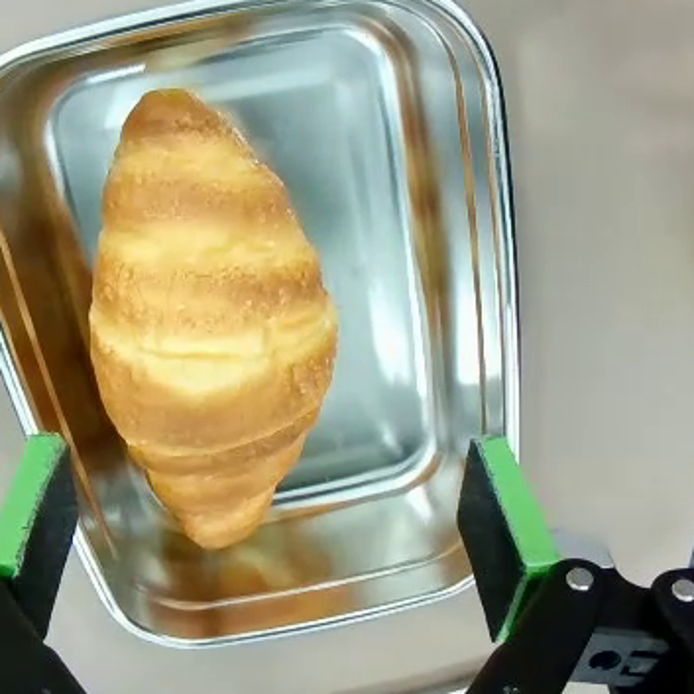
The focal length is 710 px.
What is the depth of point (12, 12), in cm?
19.0
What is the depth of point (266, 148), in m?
0.21
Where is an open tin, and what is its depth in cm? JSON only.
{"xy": [378, 199], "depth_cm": 21.4}
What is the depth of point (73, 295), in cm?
20.7
